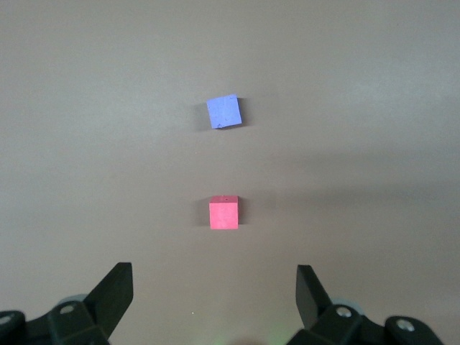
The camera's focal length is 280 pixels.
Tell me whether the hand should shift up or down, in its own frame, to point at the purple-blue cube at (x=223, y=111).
The gripper should go up.
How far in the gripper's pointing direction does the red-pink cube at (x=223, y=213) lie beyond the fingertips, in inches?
16.9 inches in the pointing direction.
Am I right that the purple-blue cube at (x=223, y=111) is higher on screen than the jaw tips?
Yes.
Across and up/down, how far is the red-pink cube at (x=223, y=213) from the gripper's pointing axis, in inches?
The gripper should go 0.3 inches left and 2.3 inches down.
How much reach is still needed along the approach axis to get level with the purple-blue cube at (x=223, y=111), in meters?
Around 0.411 meters forward.
